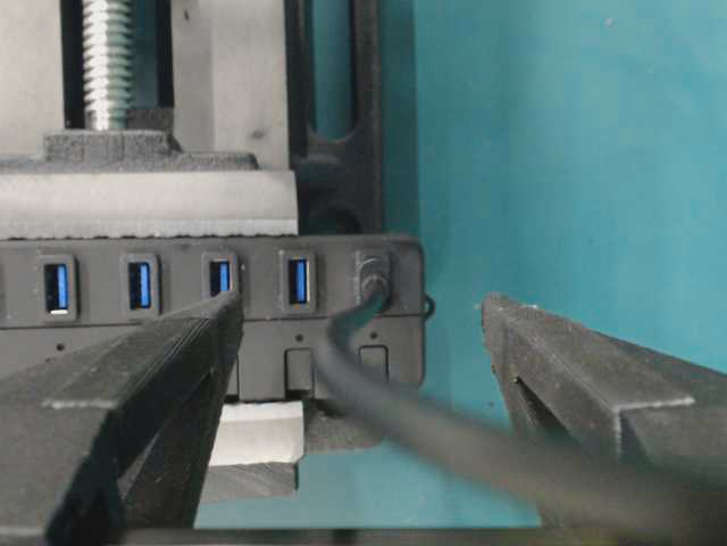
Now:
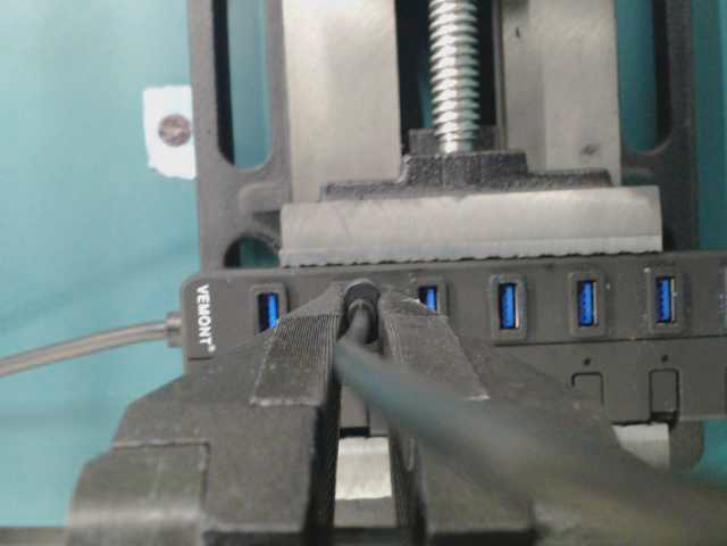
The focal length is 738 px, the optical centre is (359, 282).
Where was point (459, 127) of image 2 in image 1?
[110, 105]
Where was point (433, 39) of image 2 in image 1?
[85, 15]
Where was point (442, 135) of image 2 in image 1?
[93, 113]
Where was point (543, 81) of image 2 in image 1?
[211, 64]
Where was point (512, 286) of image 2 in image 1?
[147, 265]
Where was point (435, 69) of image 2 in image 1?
[87, 46]
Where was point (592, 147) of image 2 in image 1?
[260, 131]
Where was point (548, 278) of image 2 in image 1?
[181, 258]
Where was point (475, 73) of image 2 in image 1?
[127, 52]
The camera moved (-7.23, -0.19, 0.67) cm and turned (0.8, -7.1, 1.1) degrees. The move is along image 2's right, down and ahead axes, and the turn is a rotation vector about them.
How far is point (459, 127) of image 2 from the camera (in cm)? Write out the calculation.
In image 1: (110, 105)
Lens distortion: small
Corrected for the turn = (110, 105) rotated by (-0.8, 7.1, -1.1) degrees = (206, 125)
Shift in x = 206 − 459 = -253 px
Pixels from centre = 206 − 359 = -153 px
Depth = (focal length × move right − pixels from centre × move ahead) ÷ shift = (738 × (-7.23) − (-153) × 0.67) ÷ (-253) = (-5335.74 − (-102.51)) ÷ (-253) = -5233.23 ÷ (-253) = 20.7 cm
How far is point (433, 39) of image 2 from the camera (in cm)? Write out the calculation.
In image 1: (85, 15)
Lens distortion: small
Corrected for the turn = (85, 15) rotated by (-0.8, 7.1, -1.1) degrees = (181, 40)
Shift in x = 181 − 433 = -252 px
Pixels from centre = 181 − 359 = -178 px
Depth = (focal length × move right − pixels from centre × move ahead) ÷ shift = (738 × (-7.23) − (-178) × 0.67) ÷ (-252) = (-5335.74 − (-119.26)) ÷ (-252) = -5216.48 ÷ (-252) = 20.7 cm
